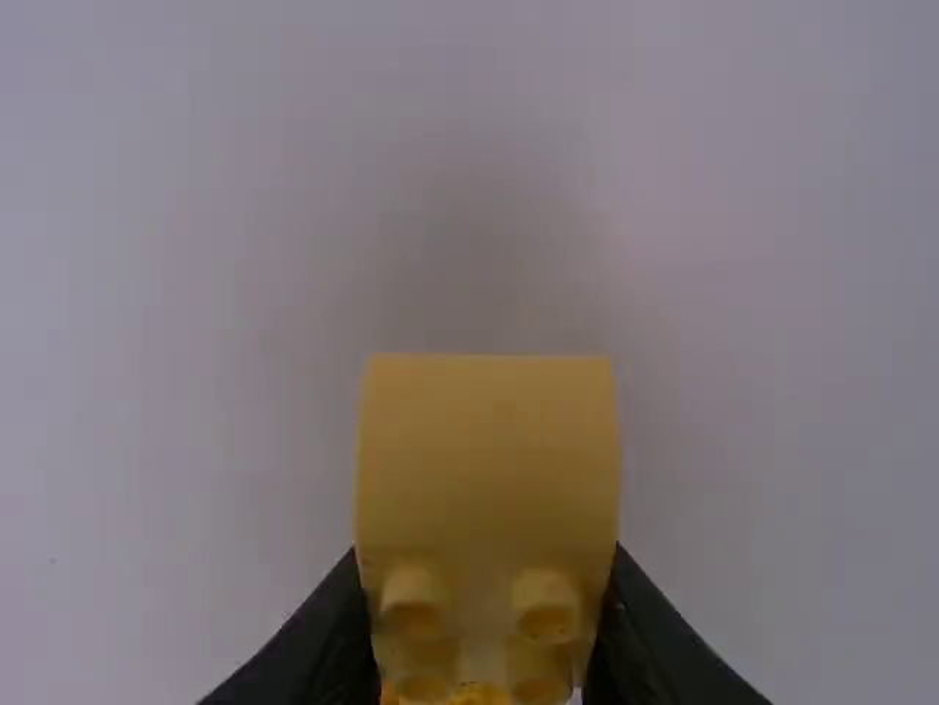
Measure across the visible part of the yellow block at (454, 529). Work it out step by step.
Real size ≈ 3.3 cm
Endpoints: (355, 529), (616, 529)
Size in the image = 616 − 355 = 261 px
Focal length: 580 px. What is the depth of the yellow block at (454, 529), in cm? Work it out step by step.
Distance = focal length × real size / size in the image = 580 × 3.3 / 261 = 7.3 cm
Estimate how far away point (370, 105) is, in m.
0.13
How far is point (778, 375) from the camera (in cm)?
13.7
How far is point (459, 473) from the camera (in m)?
0.07
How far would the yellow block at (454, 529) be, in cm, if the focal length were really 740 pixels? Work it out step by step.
Distance = focal length × real size / size in the image = 740 × 3.3 / 261 = 9.4 cm
